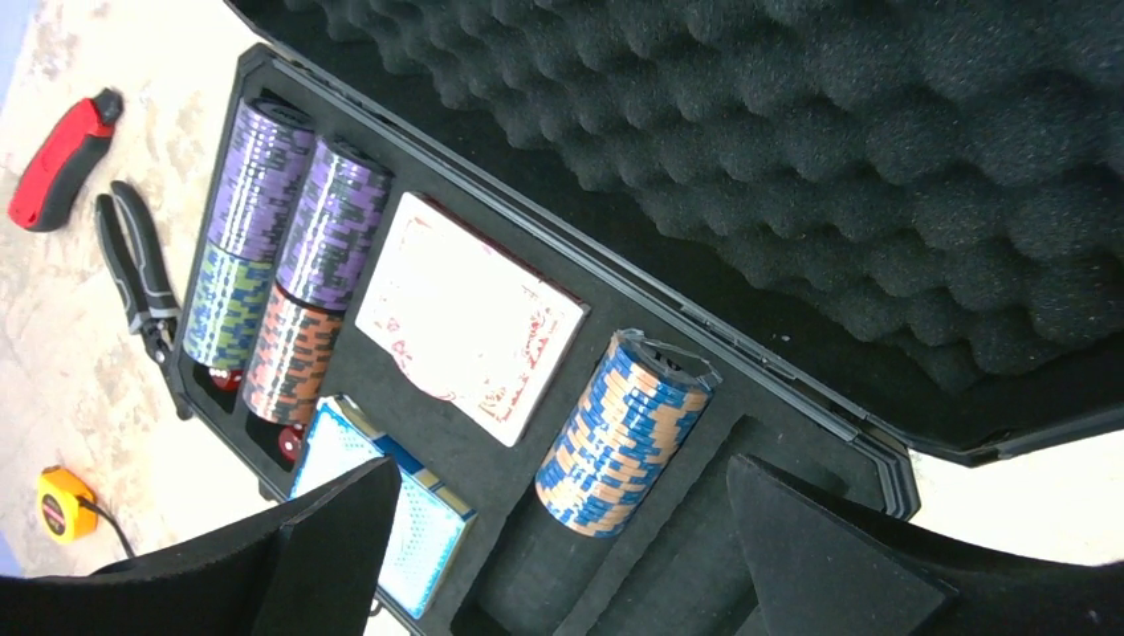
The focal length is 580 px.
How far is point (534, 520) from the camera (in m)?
0.259
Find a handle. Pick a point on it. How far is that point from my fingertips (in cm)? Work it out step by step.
Where the fingertips would meet: at (563, 467), depth ≈ 14.6 cm
Handle: at (114, 251), depth ≈ 42.0 cm
Forward = object depth - fingertip depth = 42.0 - 14.6 = 27.4 cm
Right of the fingertips ≈ -33.6 cm
Down from the fingertips ≈ -9.1 cm
Total distance = √(forward² + right² + down²) = √(27.4² + (-33.6)² + (-9.1)²) = 44.3 cm
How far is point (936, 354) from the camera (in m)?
0.158
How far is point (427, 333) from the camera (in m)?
0.230
